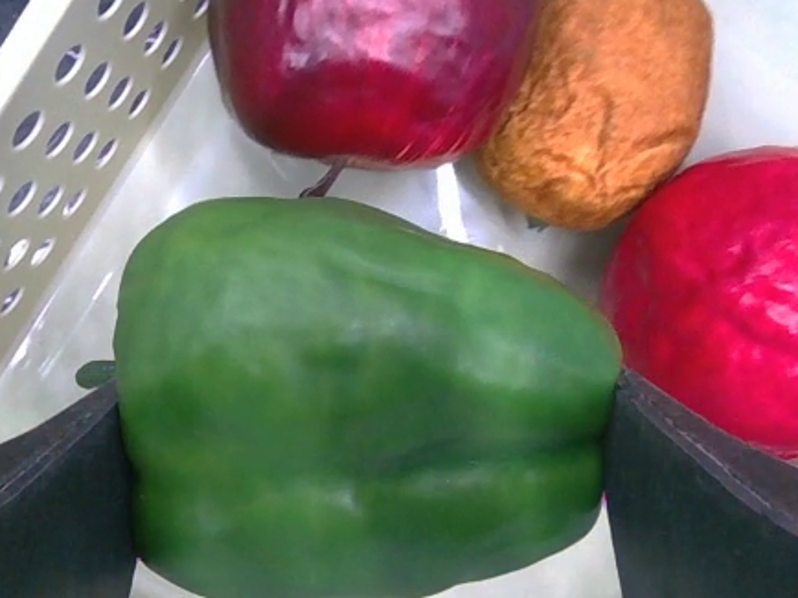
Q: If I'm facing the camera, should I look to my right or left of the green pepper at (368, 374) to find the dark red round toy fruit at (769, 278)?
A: left
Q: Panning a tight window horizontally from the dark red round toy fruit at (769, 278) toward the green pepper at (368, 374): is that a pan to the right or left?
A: left
